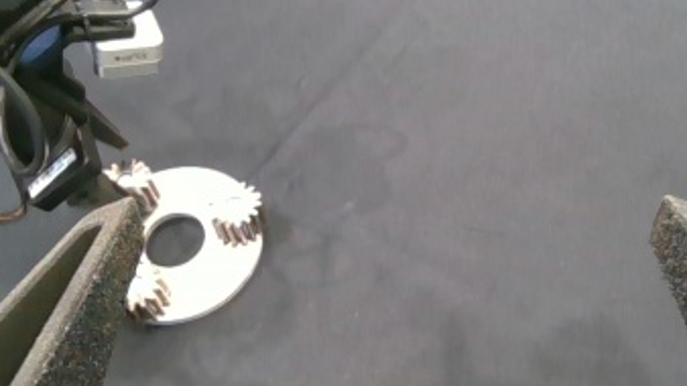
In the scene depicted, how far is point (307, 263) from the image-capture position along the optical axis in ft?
1.651

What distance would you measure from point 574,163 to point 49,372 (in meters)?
0.506

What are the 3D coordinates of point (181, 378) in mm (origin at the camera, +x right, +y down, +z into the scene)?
(-115, 132, 458)

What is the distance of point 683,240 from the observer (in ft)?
0.377

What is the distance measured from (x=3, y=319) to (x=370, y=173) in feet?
1.522

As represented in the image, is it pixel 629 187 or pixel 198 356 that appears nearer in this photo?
pixel 198 356

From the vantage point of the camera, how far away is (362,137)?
0.568m

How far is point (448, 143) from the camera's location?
1.826 feet

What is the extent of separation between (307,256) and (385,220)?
6.7 centimetres

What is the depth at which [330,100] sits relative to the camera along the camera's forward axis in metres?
0.596

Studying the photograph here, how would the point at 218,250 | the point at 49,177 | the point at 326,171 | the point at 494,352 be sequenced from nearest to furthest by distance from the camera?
the point at 49,177, the point at 494,352, the point at 218,250, the point at 326,171

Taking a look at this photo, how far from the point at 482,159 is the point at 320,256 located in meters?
0.157

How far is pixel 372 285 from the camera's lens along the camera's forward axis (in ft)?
1.599

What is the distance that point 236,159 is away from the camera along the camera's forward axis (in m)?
0.566

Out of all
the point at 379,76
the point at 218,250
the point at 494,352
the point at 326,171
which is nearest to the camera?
the point at 494,352

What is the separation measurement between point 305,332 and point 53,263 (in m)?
0.382

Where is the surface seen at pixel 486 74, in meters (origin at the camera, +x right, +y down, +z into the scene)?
(0.127, -0.104, 0.597)

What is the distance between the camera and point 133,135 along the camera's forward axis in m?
0.593

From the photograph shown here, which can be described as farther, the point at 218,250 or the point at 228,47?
the point at 228,47

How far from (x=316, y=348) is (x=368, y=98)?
0.236 m

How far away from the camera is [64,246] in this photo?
103 mm

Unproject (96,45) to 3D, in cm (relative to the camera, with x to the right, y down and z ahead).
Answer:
(-14.5, -8.6, 39.2)

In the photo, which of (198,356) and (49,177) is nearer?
(49,177)
